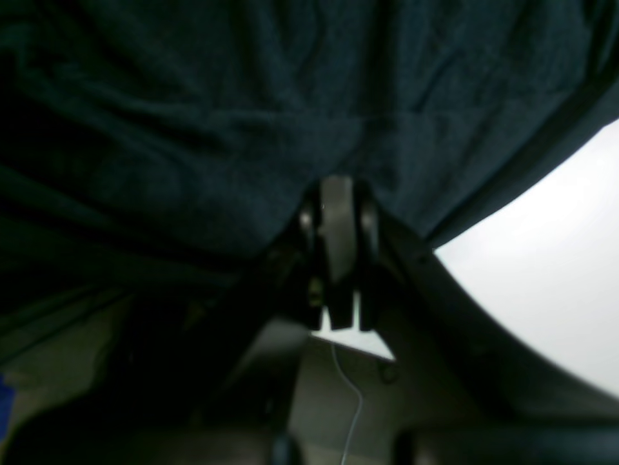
### From the camera's viewpoint, is the fabric at (227, 116) closer in than the bare table at (613, 258)?
yep

### The point at (614, 241) vs the point at (191, 83), which is nearer the lens?
the point at (191, 83)

### I'd like the distance from the camera to the point at (264, 71). In meters, please. Round it.
0.15 m

### Estimate the camera's range to the point at (196, 46). In meters, please. Round it.
0.15 m

